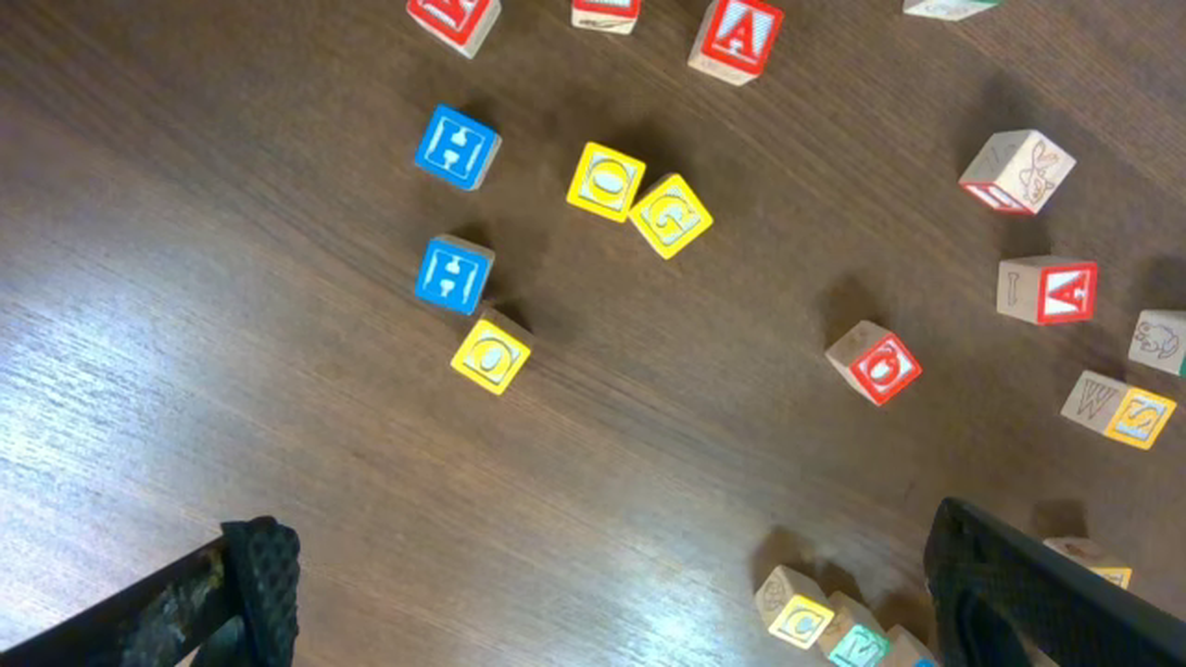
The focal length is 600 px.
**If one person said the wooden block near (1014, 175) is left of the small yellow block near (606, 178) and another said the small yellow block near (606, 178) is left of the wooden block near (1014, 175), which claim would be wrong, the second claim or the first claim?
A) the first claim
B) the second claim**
A

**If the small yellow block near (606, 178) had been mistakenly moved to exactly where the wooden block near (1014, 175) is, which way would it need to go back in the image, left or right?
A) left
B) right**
A

